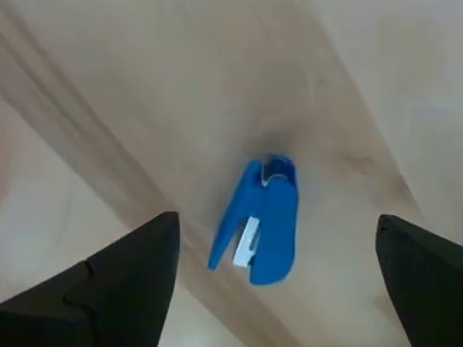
Is the small blue stapler at a distance of less than 20 mm from the tips of the gripper fingers?
(A) No (B) Yes
=> (B) Yes
